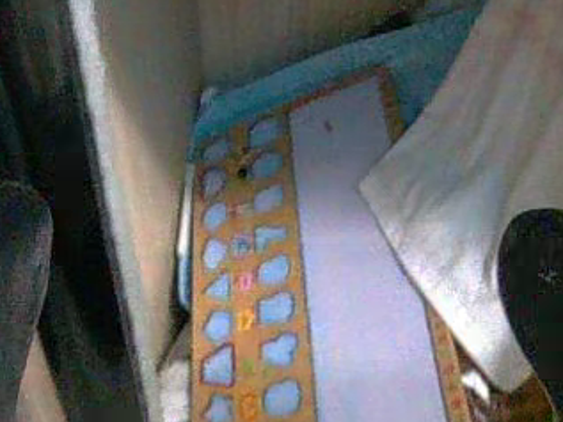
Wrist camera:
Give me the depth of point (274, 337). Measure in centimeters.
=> around 56.0 centimeters
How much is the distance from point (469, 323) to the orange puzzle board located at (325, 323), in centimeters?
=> around 10.5 centimeters
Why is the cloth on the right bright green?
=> The cloth on the right is not green; it is white or cream.
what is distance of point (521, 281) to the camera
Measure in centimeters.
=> around 9.9 centimeters
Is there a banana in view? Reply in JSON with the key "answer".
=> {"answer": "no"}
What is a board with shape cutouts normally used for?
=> Matching or tracing shapes
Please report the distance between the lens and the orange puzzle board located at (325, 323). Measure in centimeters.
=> around 54.7 centimeters
